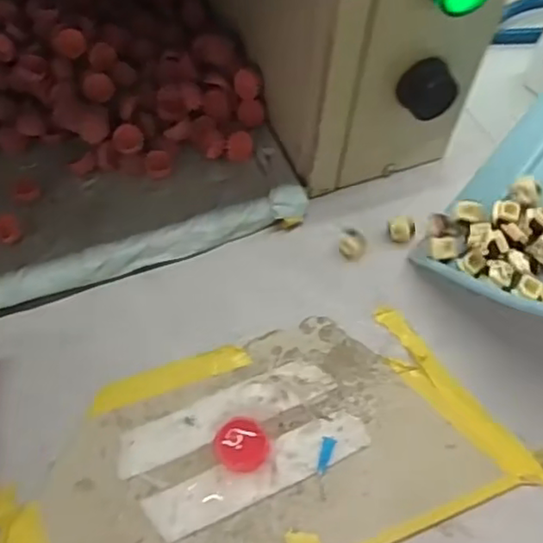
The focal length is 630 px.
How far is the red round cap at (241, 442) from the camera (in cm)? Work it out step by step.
Edges: (213, 445), (270, 445)
Physical size ≈ 2.9 cm
Size in pixels = 270 − 213 = 57 px
Distance from the camera = focal length × physical size ÷ size in pixels = 630 × 2.9 ÷ 57 = 32.1 cm
